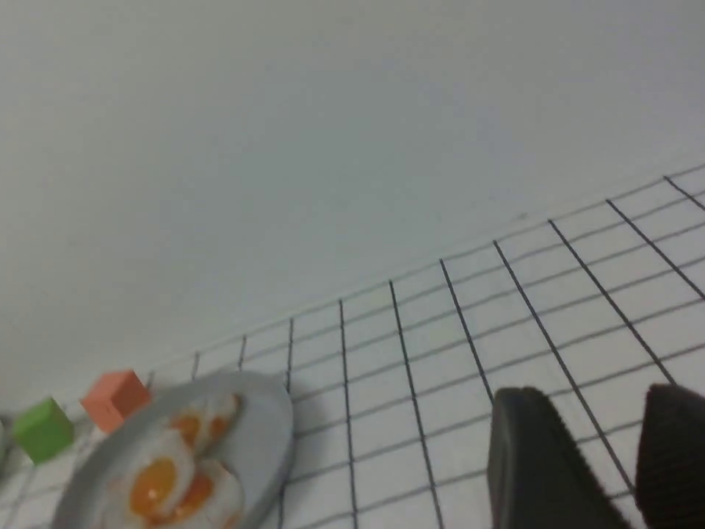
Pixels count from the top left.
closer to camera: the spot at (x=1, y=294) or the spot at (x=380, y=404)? spot at (x=380, y=404)
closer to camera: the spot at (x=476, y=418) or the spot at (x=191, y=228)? spot at (x=476, y=418)
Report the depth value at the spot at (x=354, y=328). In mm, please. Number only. 548
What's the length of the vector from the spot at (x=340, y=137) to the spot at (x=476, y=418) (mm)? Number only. 255
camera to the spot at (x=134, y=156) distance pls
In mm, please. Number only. 545
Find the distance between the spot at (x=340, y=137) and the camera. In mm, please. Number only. 544
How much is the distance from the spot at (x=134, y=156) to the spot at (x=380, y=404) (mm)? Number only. 286
